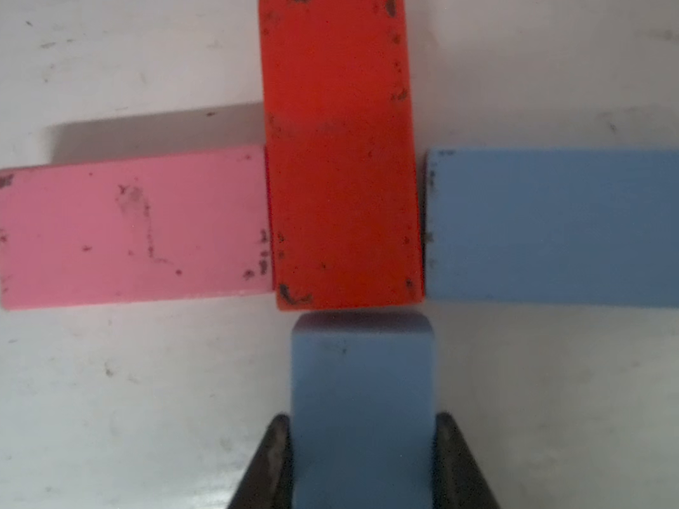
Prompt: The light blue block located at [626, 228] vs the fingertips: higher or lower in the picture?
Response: higher

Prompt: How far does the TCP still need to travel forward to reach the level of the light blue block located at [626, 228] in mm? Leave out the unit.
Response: 7

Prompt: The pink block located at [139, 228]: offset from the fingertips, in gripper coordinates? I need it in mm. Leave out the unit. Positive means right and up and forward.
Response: (-47, 43, 13)

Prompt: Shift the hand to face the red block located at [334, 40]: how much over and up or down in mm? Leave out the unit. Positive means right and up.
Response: (-6, 75)

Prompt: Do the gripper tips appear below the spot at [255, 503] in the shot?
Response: no

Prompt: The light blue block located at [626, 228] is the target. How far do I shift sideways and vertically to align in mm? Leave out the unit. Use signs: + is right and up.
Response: (49, 47)

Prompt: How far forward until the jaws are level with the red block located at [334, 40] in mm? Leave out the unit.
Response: 25

